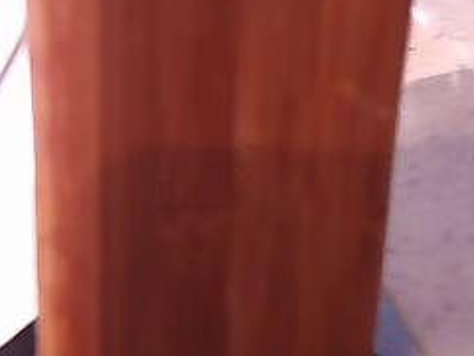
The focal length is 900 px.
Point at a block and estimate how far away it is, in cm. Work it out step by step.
Position in the image: (216, 74)
Opposite edges: (36, 152), (394, 152)
Size in the image = 394 - 36 = 358 px
Physical size ≈ 3.6 cm
Distance = focal length × physical size / size in the image = 900 × 3.6 / 358 = 9.1 cm
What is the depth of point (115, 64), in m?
0.087
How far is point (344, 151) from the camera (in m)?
0.091
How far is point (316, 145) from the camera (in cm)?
9.1
